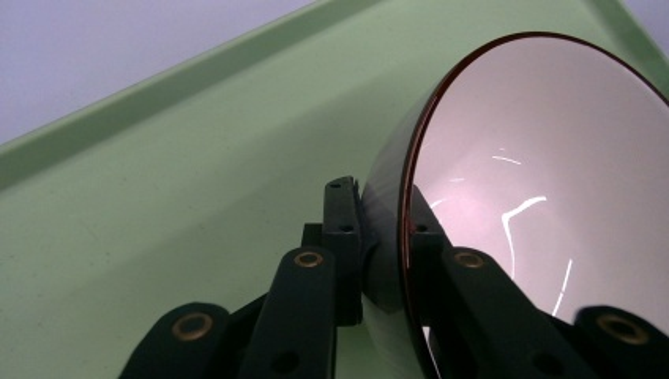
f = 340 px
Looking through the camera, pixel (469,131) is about 0.166m away.
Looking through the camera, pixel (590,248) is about 0.178m away.
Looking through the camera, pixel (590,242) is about 0.178m away.
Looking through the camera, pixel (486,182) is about 0.182m away.
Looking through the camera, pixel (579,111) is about 0.162m away.
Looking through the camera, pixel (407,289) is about 0.076m away.
